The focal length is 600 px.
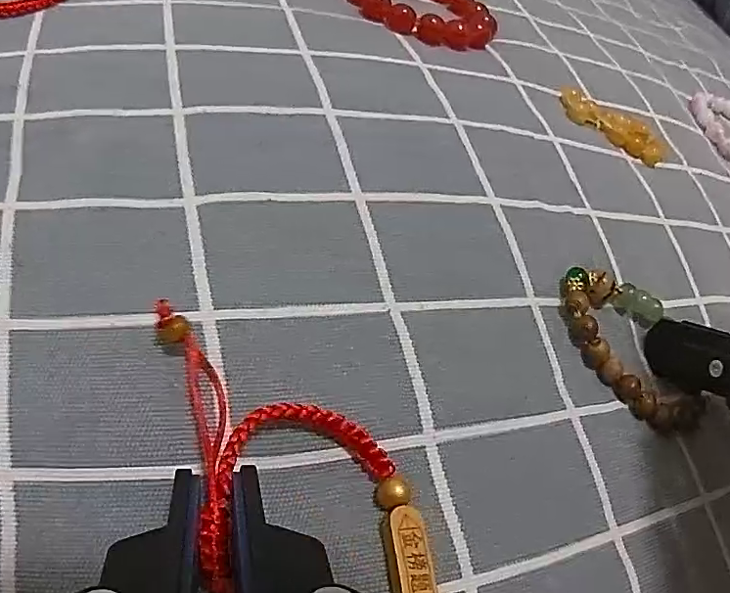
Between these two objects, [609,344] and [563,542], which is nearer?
[563,542]

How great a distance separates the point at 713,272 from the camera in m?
0.237

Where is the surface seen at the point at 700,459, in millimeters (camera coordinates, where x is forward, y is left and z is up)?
(176, -117, -50)

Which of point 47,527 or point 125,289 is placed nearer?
point 47,527

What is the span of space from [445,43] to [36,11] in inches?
6.88

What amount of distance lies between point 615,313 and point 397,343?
0.088 meters

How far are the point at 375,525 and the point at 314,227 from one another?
0.083m

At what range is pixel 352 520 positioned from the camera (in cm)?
12.6

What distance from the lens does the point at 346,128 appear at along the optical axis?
19.7cm

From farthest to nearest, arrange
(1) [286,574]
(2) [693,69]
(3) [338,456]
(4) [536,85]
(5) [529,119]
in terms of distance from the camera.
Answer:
1. (2) [693,69]
2. (4) [536,85]
3. (5) [529,119]
4. (3) [338,456]
5. (1) [286,574]

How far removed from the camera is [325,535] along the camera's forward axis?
0.400 ft

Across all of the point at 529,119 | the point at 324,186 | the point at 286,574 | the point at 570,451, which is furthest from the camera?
the point at 529,119

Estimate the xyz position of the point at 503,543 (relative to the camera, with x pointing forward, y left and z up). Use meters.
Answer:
(0.135, -0.036, -0.058)

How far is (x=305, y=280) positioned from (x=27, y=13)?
15.6cm

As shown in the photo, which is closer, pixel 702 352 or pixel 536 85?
pixel 702 352

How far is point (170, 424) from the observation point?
12.4 cm

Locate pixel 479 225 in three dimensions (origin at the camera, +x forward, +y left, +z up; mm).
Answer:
(192, -38, 23)

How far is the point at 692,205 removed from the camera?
0.852ft

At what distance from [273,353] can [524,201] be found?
11.3 centimetres

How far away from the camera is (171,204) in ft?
0.516

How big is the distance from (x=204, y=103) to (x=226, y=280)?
69 millimetres

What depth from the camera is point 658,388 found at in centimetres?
18.6

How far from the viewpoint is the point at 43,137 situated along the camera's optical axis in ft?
0.512
